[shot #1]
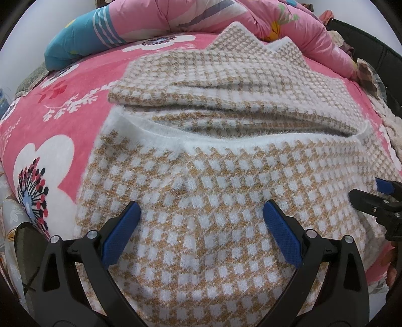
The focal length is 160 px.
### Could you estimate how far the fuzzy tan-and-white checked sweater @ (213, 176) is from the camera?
It's roughly 10.8 cm from the lens.

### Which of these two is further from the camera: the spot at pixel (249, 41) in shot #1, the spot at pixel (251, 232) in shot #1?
The more distant is the spot at pixel (249, 41) in shot #1.

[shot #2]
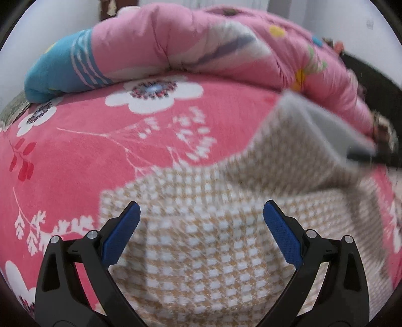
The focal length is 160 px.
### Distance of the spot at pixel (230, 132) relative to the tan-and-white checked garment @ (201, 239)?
Close to 20.1 cm.

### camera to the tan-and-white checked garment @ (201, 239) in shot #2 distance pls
That's 11.1 cm.

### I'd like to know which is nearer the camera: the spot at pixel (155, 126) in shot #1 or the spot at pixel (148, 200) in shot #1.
the spot at pixel (148, 200) in shot #1

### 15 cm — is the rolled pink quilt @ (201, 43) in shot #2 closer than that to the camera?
nope

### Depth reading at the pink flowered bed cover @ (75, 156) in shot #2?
Estimated at 19.0 cm.

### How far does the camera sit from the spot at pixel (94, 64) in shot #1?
It's roughly 32.3 cm from the lens.

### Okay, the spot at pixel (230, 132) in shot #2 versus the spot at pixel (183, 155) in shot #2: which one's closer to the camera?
The nearer one is the spot at pixel (183, 155) in shot #2.

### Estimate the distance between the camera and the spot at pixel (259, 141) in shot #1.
About 12.2 cm from the camera.

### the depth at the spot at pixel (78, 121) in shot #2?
26.1 cm.

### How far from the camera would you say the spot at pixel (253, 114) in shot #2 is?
Close to 32.0 cm.

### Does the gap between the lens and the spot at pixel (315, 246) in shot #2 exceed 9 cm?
nope

